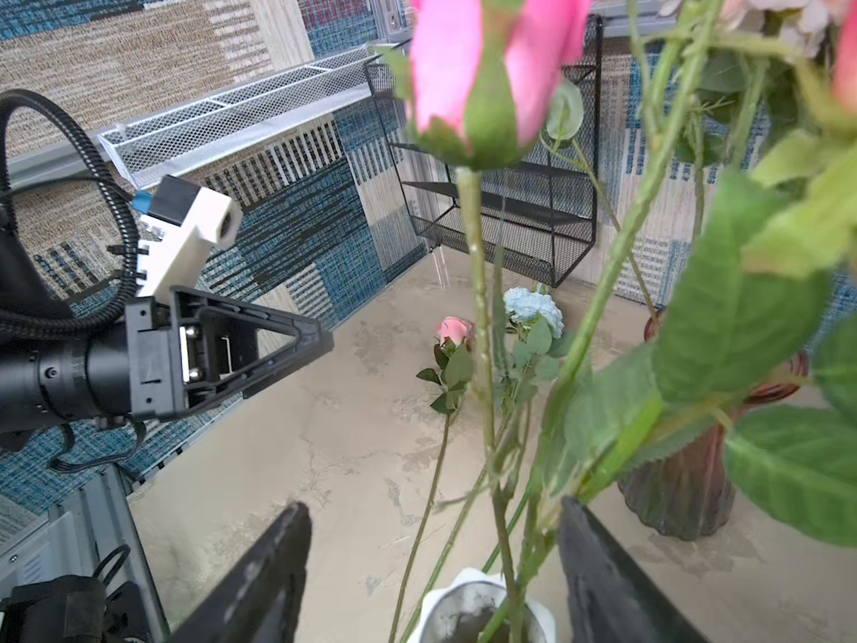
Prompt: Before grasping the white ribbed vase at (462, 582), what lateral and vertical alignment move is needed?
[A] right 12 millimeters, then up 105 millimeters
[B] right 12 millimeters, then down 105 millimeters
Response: B

